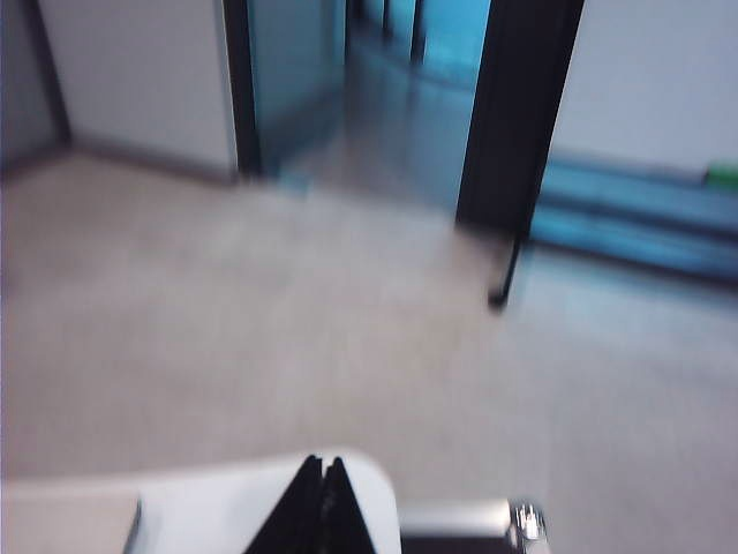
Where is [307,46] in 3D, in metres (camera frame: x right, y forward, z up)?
(-0.340, 2.619, 1.136)

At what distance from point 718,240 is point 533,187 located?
2.132ft

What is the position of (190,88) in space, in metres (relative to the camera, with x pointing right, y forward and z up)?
(-0.799, 2.278, 0.808)

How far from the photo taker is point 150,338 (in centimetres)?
157.5

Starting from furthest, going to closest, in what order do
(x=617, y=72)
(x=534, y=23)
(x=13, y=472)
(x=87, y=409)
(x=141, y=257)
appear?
(x=141, y=257), (x=534, y=23), (x=617, y=72), (x=87, y=409), (x=13, y=472)

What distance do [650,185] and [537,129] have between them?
43.0 centimetres

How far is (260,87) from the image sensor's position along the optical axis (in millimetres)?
2293

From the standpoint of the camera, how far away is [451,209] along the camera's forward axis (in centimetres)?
240.1

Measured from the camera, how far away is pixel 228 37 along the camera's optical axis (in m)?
2.129

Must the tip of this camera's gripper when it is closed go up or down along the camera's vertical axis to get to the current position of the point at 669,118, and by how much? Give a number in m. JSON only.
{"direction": "up", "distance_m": 0.493}

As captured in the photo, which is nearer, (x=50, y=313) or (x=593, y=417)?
(x=593, y=417)

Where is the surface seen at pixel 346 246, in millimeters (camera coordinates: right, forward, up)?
(-116, 2078, 115)

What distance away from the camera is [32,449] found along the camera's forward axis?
1.237m

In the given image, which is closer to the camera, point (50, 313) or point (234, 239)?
point (50, 313)

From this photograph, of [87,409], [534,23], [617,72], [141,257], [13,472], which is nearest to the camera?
[13,472]

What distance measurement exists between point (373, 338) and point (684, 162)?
1077 millimetres

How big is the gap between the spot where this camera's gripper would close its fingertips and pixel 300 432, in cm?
129.0

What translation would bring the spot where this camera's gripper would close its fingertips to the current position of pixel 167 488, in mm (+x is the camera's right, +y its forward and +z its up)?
(-160, 332, -136)

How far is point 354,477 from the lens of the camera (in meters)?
0.445

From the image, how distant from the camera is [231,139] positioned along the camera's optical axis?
2347 mm

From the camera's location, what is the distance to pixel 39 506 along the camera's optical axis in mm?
387

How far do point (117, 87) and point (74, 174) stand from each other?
45.3cm

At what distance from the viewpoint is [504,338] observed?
1.666m

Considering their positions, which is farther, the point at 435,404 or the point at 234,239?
the point at 234,239

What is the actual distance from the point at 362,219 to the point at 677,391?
132.3 centimetres

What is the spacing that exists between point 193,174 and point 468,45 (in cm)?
250.8

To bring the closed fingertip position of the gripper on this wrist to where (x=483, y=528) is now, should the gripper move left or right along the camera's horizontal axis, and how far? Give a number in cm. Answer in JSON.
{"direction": "right", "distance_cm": 13.4}
